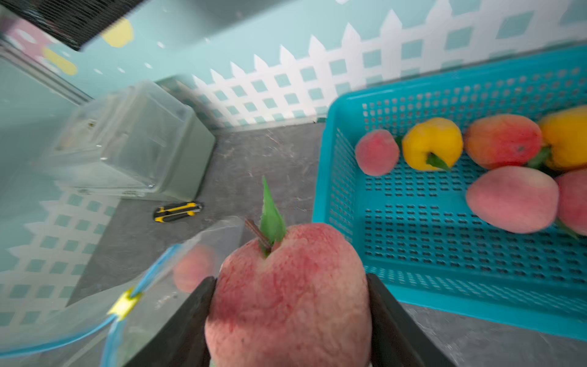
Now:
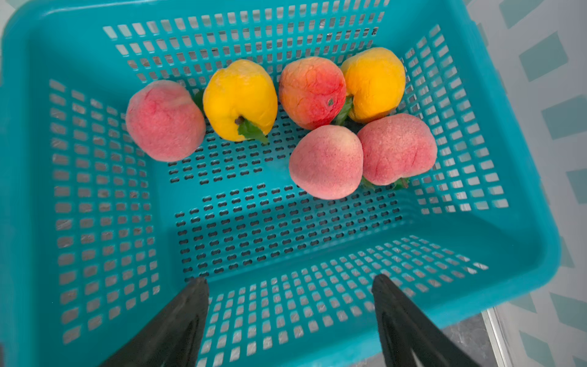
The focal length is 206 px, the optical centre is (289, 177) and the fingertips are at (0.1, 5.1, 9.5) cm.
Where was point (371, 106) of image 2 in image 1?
[575, 155]
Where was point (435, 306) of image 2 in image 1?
out of view
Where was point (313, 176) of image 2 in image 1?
[493, 202]
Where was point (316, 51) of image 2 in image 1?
[509, 110]
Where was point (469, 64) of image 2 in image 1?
out of view
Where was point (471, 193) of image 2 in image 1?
out of view
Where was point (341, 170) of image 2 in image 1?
[528, 201]
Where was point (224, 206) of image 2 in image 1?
[401, 214]
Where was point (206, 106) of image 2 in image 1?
[405, 145]
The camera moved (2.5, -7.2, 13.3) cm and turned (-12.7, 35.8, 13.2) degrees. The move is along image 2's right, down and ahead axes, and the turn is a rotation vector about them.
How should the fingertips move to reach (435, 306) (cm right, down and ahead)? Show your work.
Match in image 1: out of view, so can't triangulate
Depth ≈ 13.3 cm
Right of the camera ≈ 9.5 cm
Down from the camera ≈ 7.8 cm
From the fingertips = (right, down, depth) − fingertips = (9.5, 7.8, 13.3) − (0.1, 5.1, 9.5) = (9.4, 2.7, 3.8) cm
Between the fingers? no
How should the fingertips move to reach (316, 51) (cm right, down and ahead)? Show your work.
Match in image 1: (509, 110)
Lens distortion: small
With the camera's turn undone = (509, 110) rotated by (12.7, -35.8, -13.2) degrees = (320, 58)
Parallax in y = 58 − 51 = 7 px, too small to triangulate
Depth ≈ 22.5 cm
Right of the camera ≈ 3.0 cm
Down from the camera ≈ -12.8 cm
From the fingertips = (right, down, depth) − fingertips = (3.0, -12.8, 22.5) − (0.1, 5.1, 9.5) = (2.9, -17.9, 13.0) cm
Between the fingers? no
